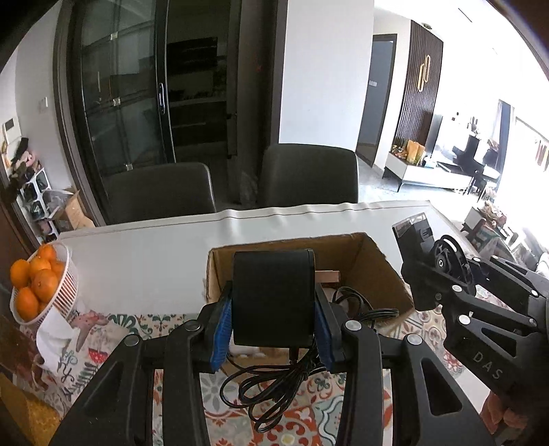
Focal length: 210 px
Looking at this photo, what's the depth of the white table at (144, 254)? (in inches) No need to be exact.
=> Approximately 17 inches
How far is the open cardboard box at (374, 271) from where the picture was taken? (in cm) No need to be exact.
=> Approximately 29 centimetres
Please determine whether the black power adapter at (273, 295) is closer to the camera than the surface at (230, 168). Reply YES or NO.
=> YES
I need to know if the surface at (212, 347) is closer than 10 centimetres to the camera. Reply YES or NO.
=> YES
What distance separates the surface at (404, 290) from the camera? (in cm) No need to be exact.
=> Approximately 22 centimetres
